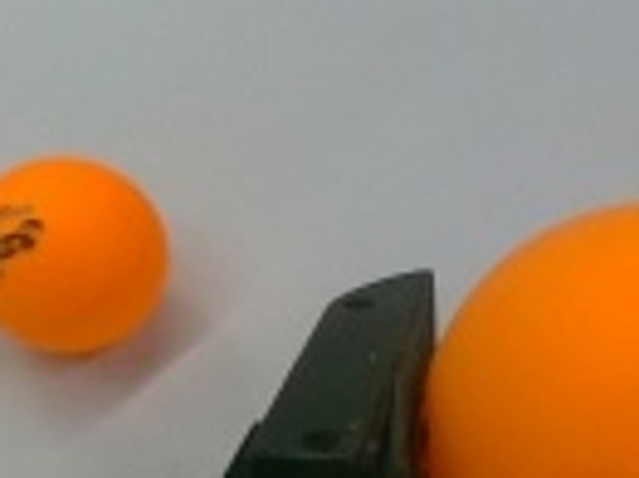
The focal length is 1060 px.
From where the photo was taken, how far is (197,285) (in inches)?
10.01

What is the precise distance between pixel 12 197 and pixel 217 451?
6.4cm

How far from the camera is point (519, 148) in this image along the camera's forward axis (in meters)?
0.278

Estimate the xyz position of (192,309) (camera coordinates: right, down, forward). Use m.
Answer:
(-0.028, 0.017, 0.250)

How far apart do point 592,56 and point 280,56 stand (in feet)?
0.286

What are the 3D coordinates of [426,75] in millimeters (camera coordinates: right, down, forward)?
(30, -45, 296)

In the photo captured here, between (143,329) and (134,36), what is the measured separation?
3.78 inches

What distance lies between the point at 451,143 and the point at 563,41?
53 mm

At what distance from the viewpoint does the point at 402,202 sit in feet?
0.878

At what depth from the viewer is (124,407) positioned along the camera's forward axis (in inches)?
9.24

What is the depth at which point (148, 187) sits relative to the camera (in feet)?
0.899

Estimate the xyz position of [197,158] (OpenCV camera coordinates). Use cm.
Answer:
(-2.9, -2.0, 27.9)

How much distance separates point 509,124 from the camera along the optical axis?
11.15 inches

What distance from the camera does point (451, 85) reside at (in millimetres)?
293

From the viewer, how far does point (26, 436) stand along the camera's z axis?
232mm

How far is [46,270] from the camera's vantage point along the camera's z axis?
217 mm
